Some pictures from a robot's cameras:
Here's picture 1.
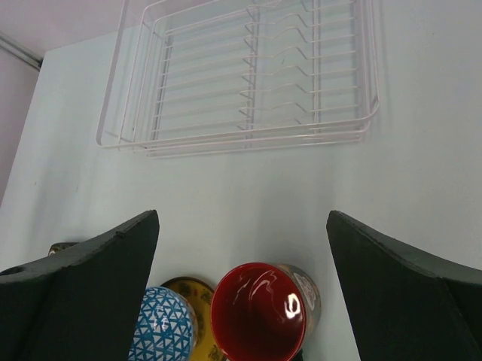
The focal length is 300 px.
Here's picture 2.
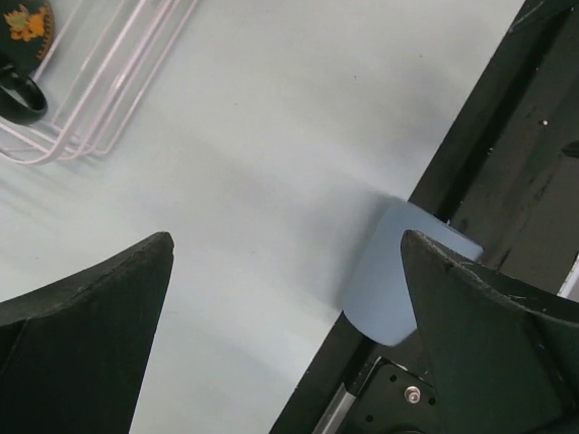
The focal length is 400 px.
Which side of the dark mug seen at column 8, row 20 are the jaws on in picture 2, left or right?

right

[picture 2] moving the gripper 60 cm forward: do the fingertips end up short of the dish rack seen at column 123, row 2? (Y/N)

N

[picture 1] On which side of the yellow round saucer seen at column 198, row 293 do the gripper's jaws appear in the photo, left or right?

right

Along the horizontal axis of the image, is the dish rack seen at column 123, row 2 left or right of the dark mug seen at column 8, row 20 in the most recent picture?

right

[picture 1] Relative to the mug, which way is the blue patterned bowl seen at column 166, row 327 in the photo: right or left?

left

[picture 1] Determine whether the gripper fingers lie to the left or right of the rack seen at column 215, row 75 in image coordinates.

right

